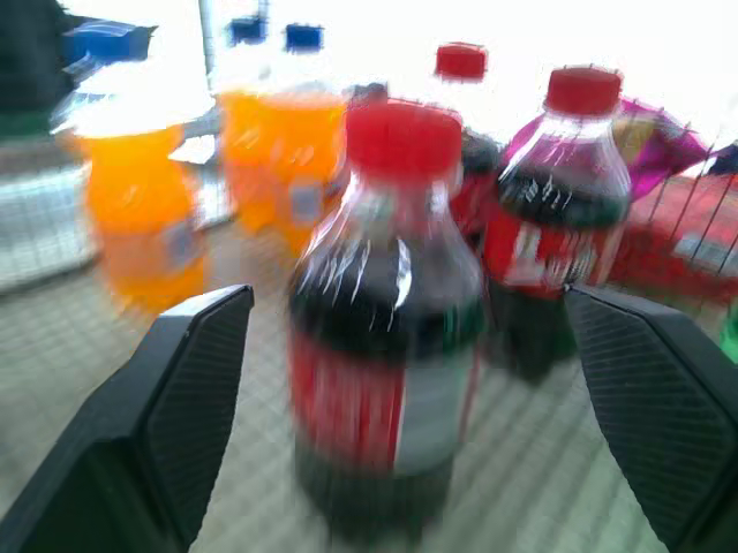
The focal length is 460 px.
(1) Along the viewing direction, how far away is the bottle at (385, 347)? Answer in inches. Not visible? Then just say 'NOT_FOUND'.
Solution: 5.3
